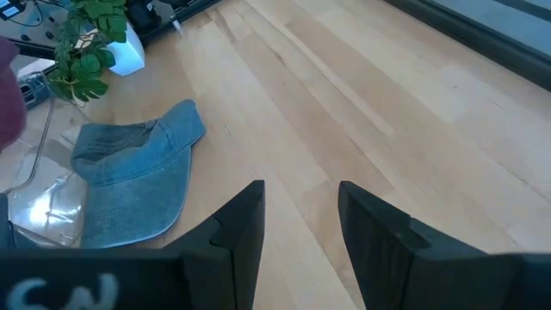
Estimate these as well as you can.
Please report the distance between the lens and the point at (379,275). [m] Reply in plain English. The depth of the point at (379,275) is 0.073 m.
Determine whether the point at (455,57) is positioned farther from the camera than the point at (310,245). True or false? True.
Depth check: is the point at (26,174) in front of the point at (103,213) from the camera's point of view? True or false? False.
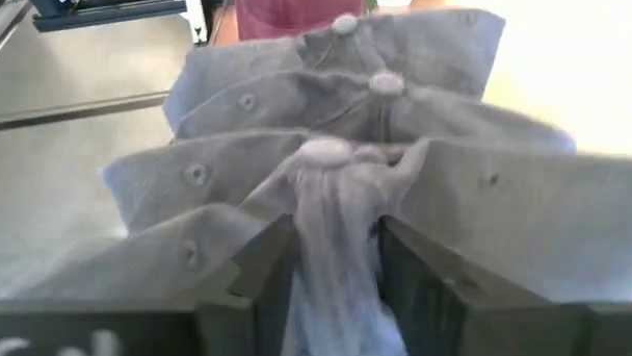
Please report the distance between the lens and the point at (212,65). [m] Reply in plain English. The depth of the point at (212,65) is 0.196 m.
Determine whether the point at (343,302) is positioned farther from the camera than the point at (193,80). True or false? False.
Depth check: is the point at (151,219) in front of the point at (438,95) from the camera's point of view? True or false? True.
